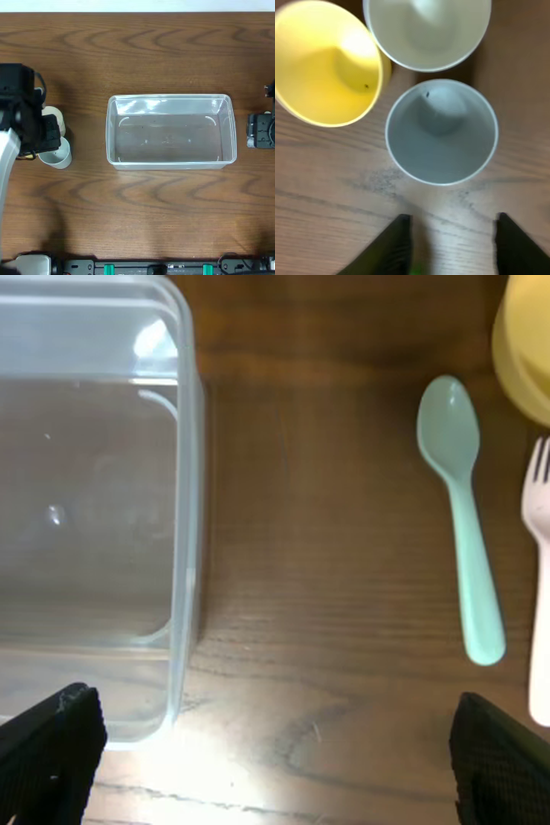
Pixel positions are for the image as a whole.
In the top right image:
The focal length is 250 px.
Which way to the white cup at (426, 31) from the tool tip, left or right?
Left
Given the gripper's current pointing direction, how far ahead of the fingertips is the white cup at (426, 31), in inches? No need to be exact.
Approximately 7 in
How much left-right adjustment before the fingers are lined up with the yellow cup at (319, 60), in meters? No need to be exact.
Left: 0.11 m
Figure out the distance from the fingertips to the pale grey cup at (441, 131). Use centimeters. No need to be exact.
Approximately 17 cm
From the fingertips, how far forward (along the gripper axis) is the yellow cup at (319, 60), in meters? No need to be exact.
Approximately 0.15 m
